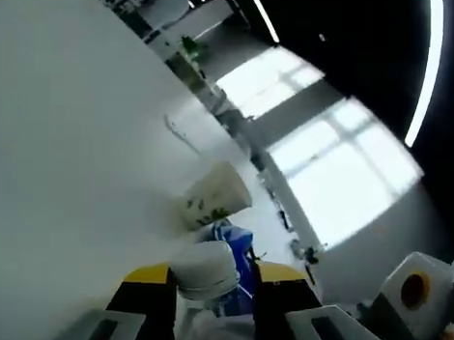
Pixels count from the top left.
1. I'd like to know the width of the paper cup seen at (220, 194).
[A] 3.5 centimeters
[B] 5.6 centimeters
B
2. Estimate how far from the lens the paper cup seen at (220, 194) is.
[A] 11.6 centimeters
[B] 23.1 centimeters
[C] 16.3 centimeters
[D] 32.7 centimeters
B
